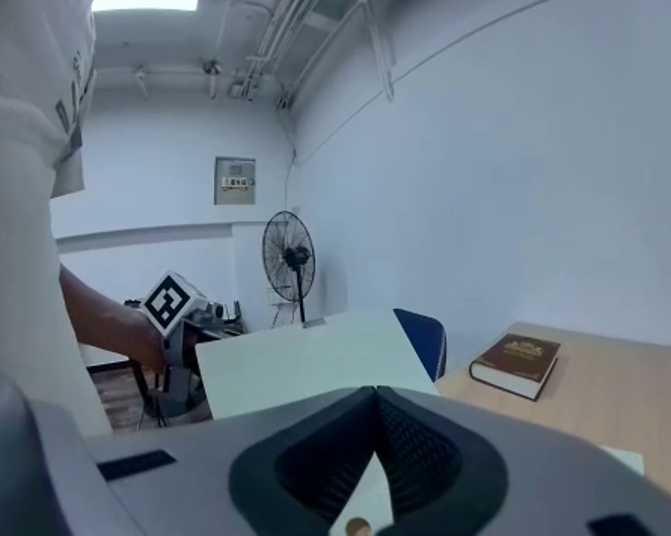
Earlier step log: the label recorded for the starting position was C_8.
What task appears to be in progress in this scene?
A person appears to be using hand-held grippers to handle a pale, sheet-like item.

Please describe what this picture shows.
The picture shows a wrist or gripper camera's view of a white-walled room, with dark gripper jaws in the foreground, a pale sheet-like item, a brown book on a wooden surface, a standing fan, and a person at the left whose hand is beside a device bearing a black-and-white marker.

How much farther off is the point at [296, 306] than the point at [192, 179] (m)? A rough figure will do. Leave out the unit.
0.6

What depth would a depth sensor at the camera report for the fan at [290, 261] (m)? A rough figure will do. Leave out the unit.
2.0

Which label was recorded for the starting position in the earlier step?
The label recorded for the starting position was C_8.

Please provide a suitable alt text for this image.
Gripper-camera view of a room with a brown book, a pale sheet and a standing fan.

what is distance of the point at [278, 274] to the camera
Answer in m. A rough figure will do. Leave out the unit.
2.2

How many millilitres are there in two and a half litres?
2,500 millilitres

